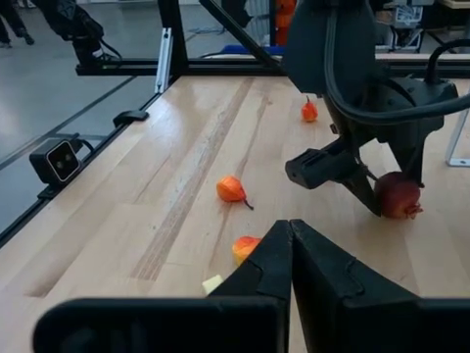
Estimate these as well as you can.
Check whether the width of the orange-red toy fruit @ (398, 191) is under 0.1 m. Yes
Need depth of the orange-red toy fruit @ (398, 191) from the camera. Approx. 0.331 m
